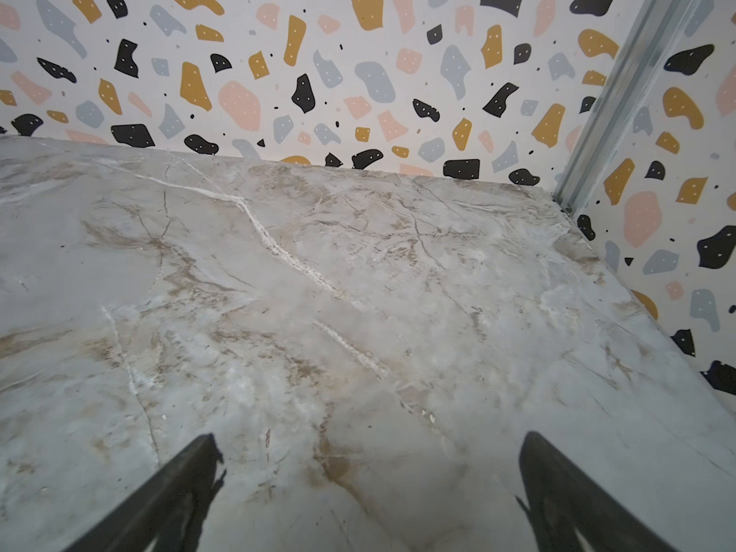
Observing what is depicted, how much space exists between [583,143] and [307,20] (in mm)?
401

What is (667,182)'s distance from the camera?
0.347 meters

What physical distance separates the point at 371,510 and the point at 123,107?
564 mm

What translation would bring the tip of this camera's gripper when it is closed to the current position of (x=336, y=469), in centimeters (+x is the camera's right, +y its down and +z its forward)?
(-1.7, 4.9, 7.4)

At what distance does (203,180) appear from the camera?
39.0 cm

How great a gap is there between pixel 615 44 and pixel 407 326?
43.1cm

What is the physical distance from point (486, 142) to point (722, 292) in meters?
0.304

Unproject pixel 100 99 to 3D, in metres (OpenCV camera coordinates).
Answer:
(-0.377, -0.234, 0.436)

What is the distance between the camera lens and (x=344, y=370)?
0.213 metres

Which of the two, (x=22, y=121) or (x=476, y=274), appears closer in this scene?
(x=476, y=274)

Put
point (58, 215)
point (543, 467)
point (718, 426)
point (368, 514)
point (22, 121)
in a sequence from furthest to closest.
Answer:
point (22, 121)
point (58, 215)
point (718, 426)
point (368, 514)
point (543, 467)

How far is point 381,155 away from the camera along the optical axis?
0.471 m

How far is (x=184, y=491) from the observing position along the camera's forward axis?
0.078 m

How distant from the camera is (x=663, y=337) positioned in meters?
0.262

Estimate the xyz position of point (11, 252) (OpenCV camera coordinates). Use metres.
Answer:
(-0.307, -0.019, 0.267)

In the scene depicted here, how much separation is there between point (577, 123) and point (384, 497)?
1.654 ft

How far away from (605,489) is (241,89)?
1.739 ft

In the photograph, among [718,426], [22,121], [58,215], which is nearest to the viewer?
[718,426]

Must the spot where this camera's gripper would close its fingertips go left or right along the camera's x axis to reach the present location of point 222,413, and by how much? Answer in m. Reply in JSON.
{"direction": "left", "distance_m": 0.086}

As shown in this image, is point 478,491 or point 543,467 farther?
point 478,491

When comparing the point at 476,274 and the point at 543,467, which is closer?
the point at 543,467

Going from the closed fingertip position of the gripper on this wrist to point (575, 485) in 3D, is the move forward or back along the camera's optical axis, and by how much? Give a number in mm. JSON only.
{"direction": "back", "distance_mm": 24}

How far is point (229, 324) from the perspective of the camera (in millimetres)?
233

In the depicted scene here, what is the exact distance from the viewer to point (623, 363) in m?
0.238

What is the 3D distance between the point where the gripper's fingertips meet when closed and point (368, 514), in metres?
0.088

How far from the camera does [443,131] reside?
44.6 centimetres

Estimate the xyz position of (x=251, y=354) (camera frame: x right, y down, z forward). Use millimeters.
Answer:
(-81, 51, 216)
